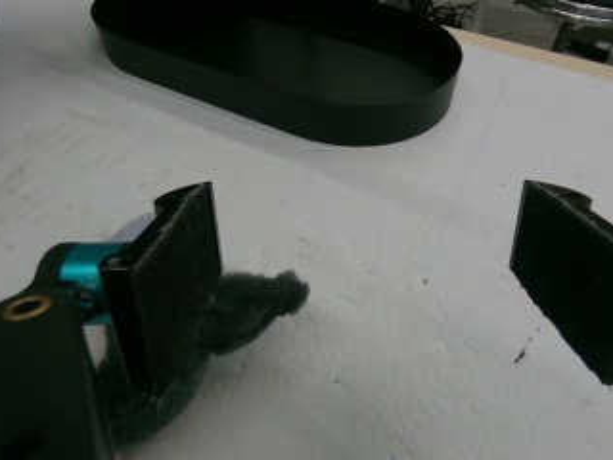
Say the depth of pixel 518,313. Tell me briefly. It's roughly 18.0 cm from the lens.
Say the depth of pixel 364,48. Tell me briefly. It's roughly 34.5 cm from the lens.
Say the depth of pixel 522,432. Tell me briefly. It's roughly 14.7 cm from the lens.
